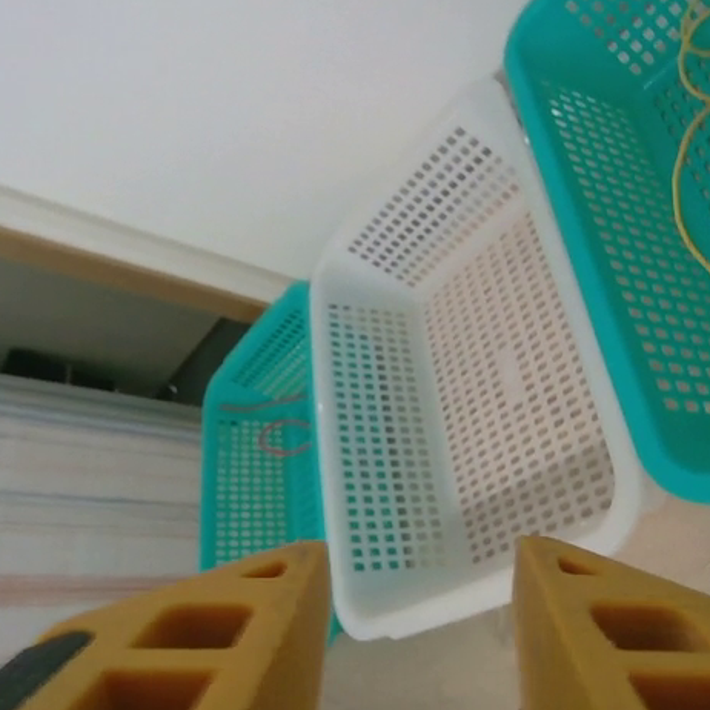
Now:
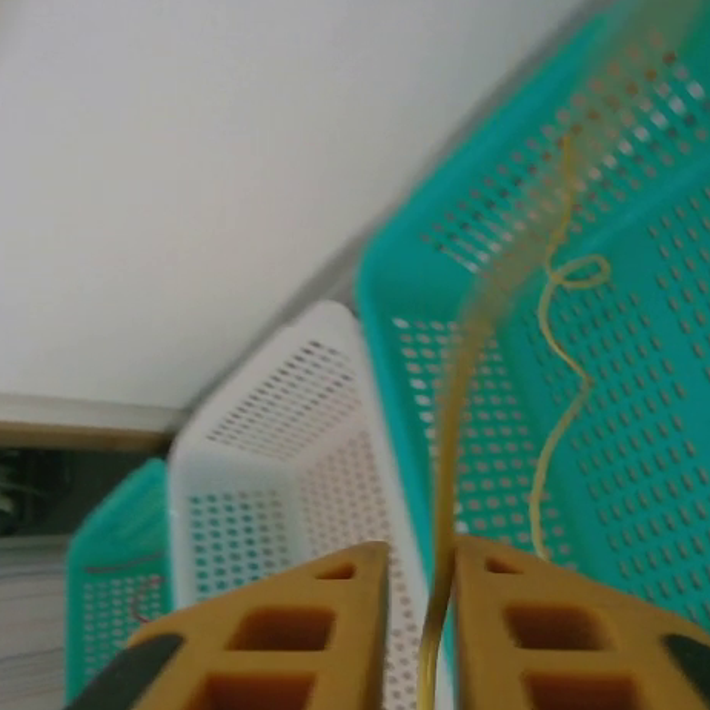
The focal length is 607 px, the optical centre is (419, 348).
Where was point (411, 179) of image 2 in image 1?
hidden
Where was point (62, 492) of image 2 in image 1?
hidden
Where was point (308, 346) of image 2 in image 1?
[451, 134]
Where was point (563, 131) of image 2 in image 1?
out of view
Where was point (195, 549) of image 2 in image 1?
[333, 344]
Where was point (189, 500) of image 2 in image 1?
[329, 308]
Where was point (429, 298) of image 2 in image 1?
[569, 72]
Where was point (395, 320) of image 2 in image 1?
[544, 82]
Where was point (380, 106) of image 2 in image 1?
out of view
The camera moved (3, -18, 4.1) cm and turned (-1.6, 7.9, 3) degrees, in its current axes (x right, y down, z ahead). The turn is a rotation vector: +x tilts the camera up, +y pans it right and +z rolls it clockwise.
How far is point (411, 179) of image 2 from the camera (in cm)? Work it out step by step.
Same point in image 1: hidden, so can't triangulate
Depth by eye ≈ 48.9 cm
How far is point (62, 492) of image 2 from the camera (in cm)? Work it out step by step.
Same point in image 1: hidden, so can't triangulate
Depth by eye ≈ 337.4 cm
